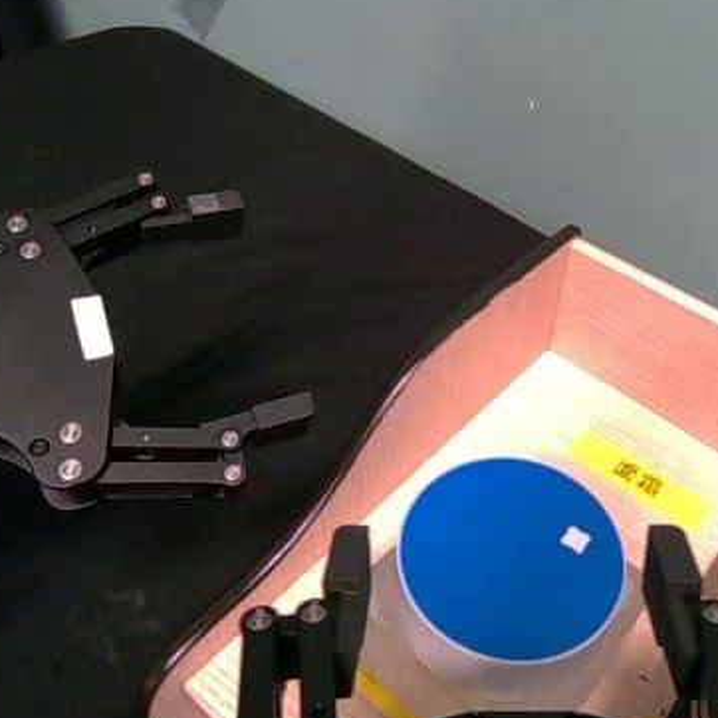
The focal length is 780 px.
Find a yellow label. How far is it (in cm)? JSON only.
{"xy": [599, 453], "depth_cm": 27.4}
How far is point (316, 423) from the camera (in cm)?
38.0
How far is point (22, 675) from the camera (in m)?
0.28
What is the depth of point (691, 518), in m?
0.26
